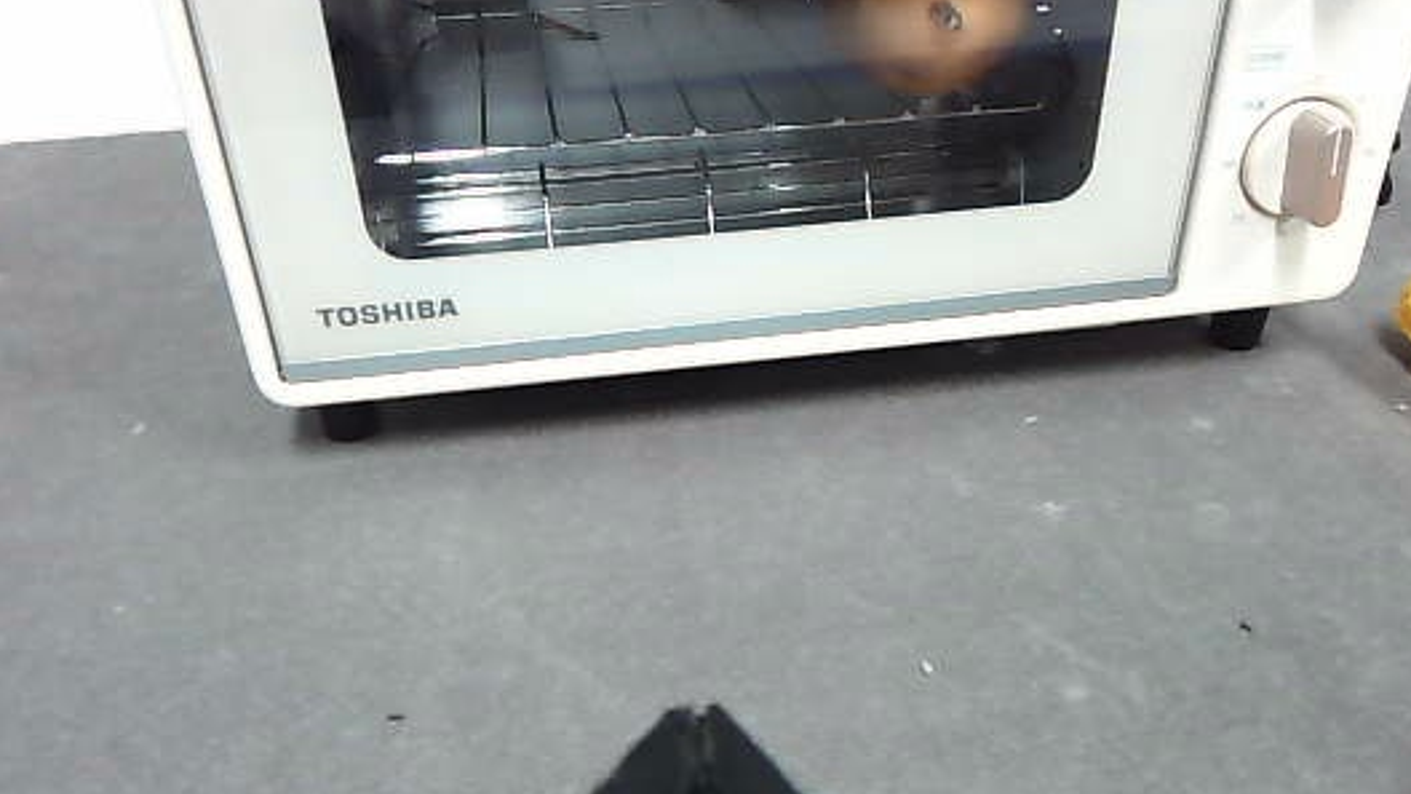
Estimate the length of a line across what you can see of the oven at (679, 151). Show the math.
Real span ≈ 35.9 cm
Edge pixels: (193, 151), (1396, 151)
Apparent span = 1396 − 193 = 1203 px
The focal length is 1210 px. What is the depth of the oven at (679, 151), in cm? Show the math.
Depth = focal length × real span ÷ apparent span = 1210 × 35.9 ÷ 1203 = 36.1 cm
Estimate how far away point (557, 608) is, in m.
0.329
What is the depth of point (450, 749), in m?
0.288
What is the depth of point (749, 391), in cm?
42.5
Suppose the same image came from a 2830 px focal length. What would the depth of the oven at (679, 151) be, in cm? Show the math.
Depth = focal length × real span ÷ apparent span = 2830 × 35.9 ÷ 1203 = 84.5 cm
